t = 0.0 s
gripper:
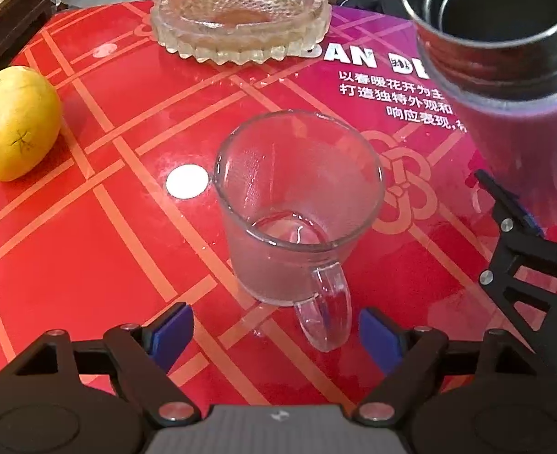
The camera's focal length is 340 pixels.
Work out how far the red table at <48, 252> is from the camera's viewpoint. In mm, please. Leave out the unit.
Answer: 204
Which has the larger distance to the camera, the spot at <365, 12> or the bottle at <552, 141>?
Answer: spot at <365, 12>
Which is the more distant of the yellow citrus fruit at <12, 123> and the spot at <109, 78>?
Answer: spot at <109, 78>
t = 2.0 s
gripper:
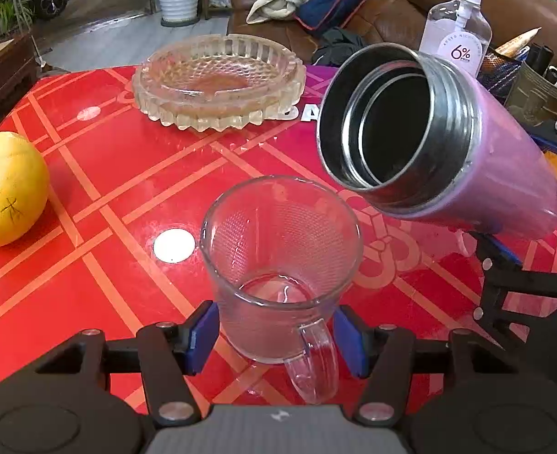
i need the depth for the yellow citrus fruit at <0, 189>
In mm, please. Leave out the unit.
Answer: 187
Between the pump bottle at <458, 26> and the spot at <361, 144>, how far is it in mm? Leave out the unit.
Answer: 269
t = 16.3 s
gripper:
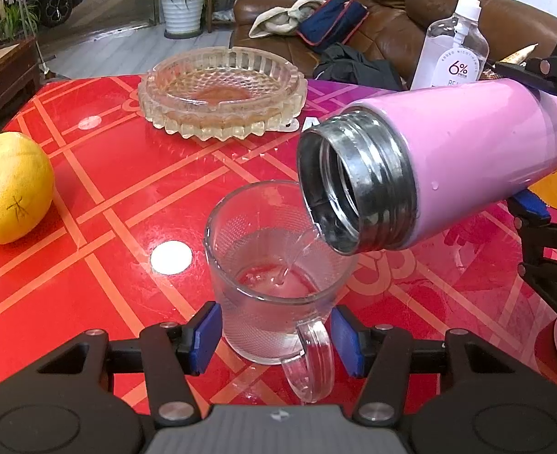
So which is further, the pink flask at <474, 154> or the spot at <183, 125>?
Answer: spot at <183, 125>
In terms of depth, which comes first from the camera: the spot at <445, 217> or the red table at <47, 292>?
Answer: spot at <445, 217>
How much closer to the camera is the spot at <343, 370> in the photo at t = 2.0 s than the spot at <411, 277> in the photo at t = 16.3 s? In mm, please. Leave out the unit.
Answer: 58
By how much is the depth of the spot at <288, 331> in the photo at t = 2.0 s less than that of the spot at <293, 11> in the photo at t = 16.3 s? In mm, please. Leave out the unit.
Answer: 1333
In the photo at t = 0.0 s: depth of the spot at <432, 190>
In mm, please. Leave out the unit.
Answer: 254
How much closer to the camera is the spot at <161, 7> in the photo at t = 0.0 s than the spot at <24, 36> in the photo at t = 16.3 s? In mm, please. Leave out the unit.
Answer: 1234
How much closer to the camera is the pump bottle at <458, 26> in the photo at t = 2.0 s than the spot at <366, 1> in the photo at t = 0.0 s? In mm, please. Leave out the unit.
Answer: 514
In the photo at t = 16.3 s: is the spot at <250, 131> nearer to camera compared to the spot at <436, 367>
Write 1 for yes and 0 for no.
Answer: 0
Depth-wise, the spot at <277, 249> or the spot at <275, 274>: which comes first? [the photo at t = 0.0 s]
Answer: spot at <277, 249>
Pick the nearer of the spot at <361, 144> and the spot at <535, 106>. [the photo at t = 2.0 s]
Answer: spot at <361, 144>
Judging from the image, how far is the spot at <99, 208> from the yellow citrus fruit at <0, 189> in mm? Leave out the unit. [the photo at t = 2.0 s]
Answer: 92
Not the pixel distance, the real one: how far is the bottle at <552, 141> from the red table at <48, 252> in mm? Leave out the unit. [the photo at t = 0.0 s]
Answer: 285
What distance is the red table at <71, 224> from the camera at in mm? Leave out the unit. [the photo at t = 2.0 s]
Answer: 250
